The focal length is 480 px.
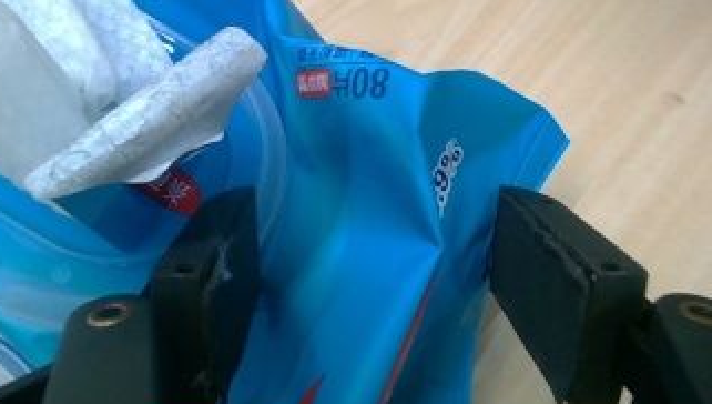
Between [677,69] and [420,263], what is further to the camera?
[677,69]

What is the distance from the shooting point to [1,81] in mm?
72

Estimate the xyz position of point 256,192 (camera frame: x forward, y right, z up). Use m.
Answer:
(0.094, -0.020, 0.002)

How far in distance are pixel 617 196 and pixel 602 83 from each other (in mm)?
43

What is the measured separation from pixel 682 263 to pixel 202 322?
5.13 inches

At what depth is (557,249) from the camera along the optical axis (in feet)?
0.255

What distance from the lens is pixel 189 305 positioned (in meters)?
0.066

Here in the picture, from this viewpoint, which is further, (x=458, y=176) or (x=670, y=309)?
(x=458, y=176)

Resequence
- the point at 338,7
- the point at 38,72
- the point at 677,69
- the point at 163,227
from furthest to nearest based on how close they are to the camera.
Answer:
the point at 338,7 > the point at 677,69 > the point at 163,227 > the point at 38,72

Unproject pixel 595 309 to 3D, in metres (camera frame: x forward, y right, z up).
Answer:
(0.070, 0.034, -0.015)

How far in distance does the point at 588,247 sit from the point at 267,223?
0.059 meters

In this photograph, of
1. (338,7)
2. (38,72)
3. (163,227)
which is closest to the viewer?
(38,72)

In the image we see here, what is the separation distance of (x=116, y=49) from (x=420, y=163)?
0.055 meters

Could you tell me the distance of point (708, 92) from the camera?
16.0 cm

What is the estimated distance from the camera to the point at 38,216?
0.266 ft

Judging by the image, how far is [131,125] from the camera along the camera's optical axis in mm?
65

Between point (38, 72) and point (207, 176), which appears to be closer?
point (38, 72)

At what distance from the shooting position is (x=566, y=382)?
7.5 cm

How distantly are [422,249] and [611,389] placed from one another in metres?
0.036

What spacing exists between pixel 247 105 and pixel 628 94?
0.131 metres

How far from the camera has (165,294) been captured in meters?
0.066

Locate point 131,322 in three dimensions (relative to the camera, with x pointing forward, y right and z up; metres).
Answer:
(0.062, -0.029, -0.016)

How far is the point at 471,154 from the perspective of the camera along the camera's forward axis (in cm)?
9.8
